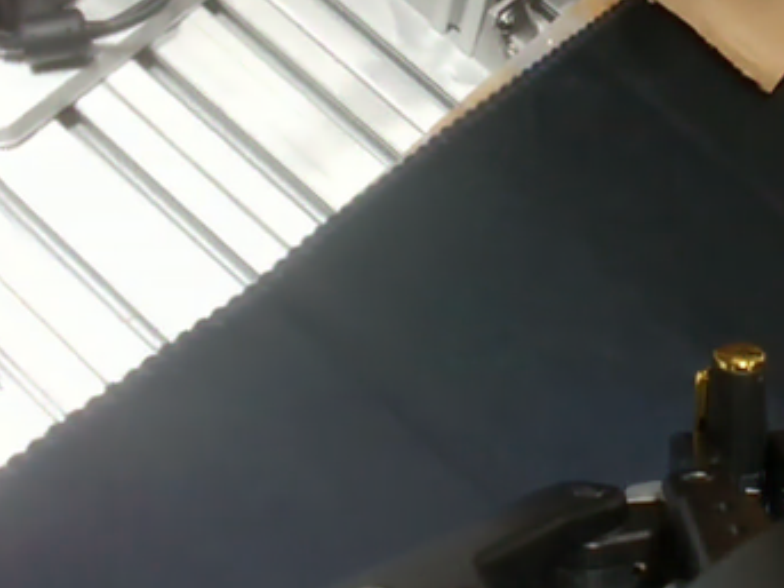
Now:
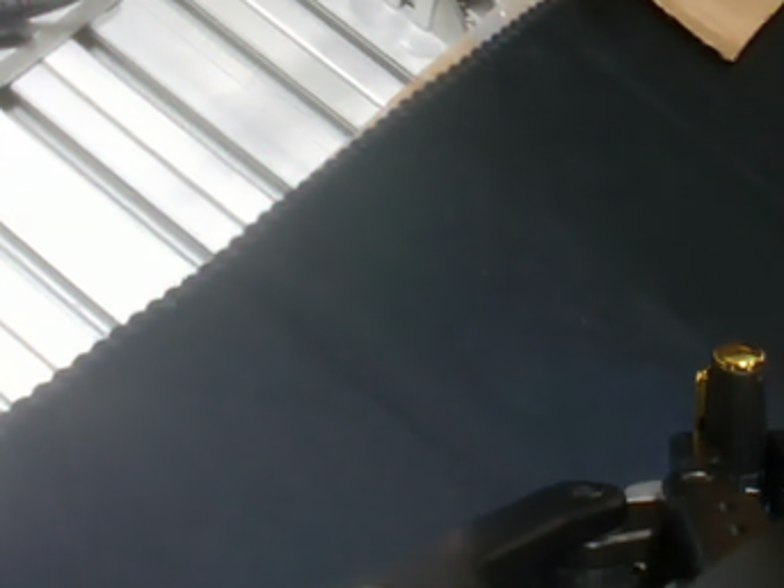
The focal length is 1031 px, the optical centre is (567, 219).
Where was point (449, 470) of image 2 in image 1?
[470, 494]
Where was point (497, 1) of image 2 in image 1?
[540, 27]
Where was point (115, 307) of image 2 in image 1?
[165, 326]
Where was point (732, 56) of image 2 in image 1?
[770, 87]
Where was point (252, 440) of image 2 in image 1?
[287, 458]
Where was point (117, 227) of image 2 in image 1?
[170, 246]
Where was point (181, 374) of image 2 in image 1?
[224, 391]
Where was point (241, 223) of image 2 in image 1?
[286, 245]
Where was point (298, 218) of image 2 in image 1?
[340, 241]
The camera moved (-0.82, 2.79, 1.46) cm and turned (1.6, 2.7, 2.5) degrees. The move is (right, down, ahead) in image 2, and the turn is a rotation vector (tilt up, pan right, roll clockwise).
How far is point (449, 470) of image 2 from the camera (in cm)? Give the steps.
In image 1: (470, 494)
Lens distortion: small
Corrected for the turn = (470, 494) rotated by (-1.6, -2.7, -2.5) degrees = (433, 532)
Parallax in y = 532 - 470 = 62 px
Pixels from centre = 532 - 219 = 313 px
Depth = (focal length * move down - pixels from centre * move ahead) / parallax = (1031 * 2.79 - 313 * 1.46) / 62 = (2876.49 - 456.98) / 62 = 2419.51 / 62 = 39.0 cm
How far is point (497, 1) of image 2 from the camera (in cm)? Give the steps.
In image 1: (540, 27)
Lens distortion: small
Corrected for the turn = (540, 27) rotated by (-1.6, -2.7, -2.5) degrees = (484, 59)
Parallax in y = 59 - 1 = 58 px
Pixels from centre = 59 - 219 = -160 px
Depth = (focal length * move down - pixels from centre * move ahead) / parallax = (1031 * 2.79 - (-160) * 1.46) / 58 = (2876.49 - (-233.6)) / 58 = 3110.09 / 58 = 53.6 cm
